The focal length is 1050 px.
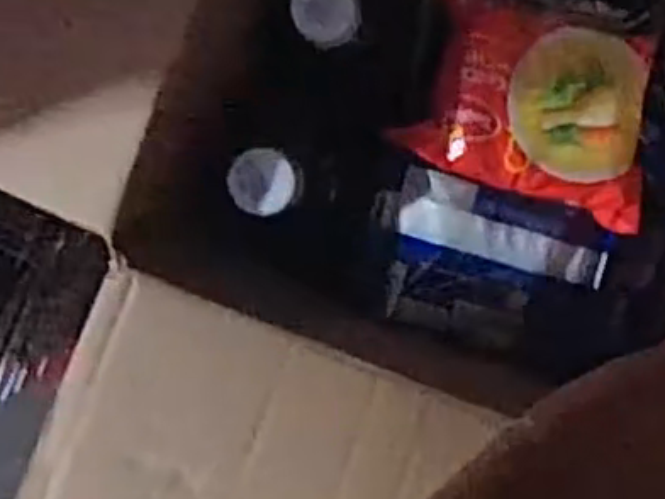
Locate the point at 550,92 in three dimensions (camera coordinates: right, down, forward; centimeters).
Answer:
(10.4, -7.6, 49.8)

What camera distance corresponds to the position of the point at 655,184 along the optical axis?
54.9 centimetres

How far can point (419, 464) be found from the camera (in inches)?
16.52

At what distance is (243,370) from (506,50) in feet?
0.656

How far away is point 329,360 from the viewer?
434mm

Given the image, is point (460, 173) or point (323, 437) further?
point (460, 173)

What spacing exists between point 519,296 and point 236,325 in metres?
0.147

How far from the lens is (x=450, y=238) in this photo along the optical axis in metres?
0.499

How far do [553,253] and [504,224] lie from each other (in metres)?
0.030

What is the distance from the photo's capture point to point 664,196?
550 mm

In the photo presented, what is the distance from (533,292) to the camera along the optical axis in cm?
50.9

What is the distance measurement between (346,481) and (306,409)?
0.107ft

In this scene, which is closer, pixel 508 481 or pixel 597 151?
pixel 508 481

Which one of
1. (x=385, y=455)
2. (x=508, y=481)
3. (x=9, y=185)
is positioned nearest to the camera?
(x=508, y=481)

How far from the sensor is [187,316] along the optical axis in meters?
0.437

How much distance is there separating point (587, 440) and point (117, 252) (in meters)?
0.200

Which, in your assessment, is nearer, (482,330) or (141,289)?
(141,289)

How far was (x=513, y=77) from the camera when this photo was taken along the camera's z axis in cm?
49.9

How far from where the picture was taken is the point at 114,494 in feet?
1.405

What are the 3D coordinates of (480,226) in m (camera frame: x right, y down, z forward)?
(0.071, -0.011, 0.503)

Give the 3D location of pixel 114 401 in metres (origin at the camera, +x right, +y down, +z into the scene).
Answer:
(-0.084, 0.060, 0.430)

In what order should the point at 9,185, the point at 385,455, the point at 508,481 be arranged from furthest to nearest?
the point at 9,185 > the point at 385,455 > the point at 508,481

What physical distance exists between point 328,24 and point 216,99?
0.211 ft
